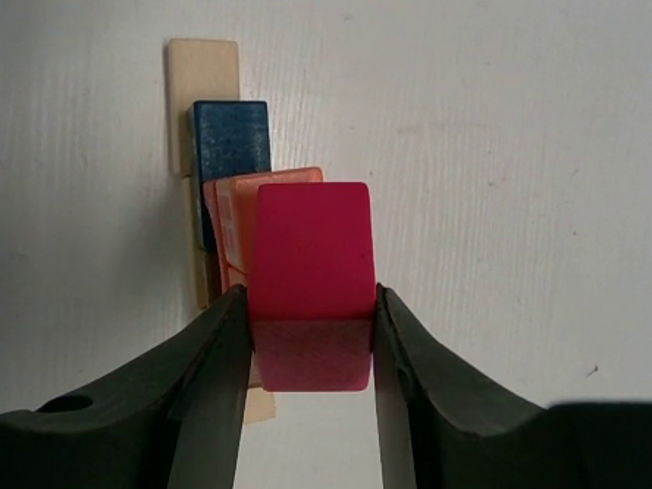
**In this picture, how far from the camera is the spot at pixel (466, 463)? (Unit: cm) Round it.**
It's about 5cm away.

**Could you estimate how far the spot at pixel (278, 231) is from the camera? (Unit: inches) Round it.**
Roughly 6in from the viewpoint.

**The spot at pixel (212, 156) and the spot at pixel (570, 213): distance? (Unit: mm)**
roughly 223mm

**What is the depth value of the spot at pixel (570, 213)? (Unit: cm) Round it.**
Close to 34cm.

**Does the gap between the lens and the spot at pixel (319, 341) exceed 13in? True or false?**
False

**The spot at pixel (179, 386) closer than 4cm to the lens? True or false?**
False

